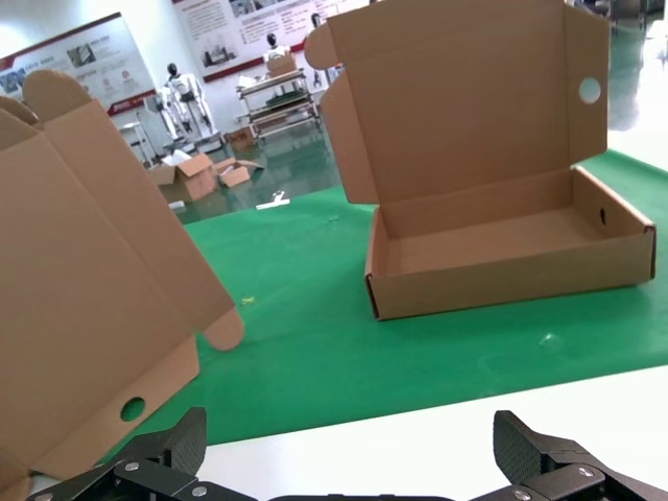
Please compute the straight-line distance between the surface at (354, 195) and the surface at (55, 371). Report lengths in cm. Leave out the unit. 35
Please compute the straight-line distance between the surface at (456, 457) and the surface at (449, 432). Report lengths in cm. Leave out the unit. 2
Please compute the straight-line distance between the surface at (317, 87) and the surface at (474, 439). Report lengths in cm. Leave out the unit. 558
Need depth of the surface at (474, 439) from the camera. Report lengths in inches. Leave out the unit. 10
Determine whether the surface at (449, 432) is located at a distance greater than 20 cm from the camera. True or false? true
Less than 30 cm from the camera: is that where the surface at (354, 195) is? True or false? false
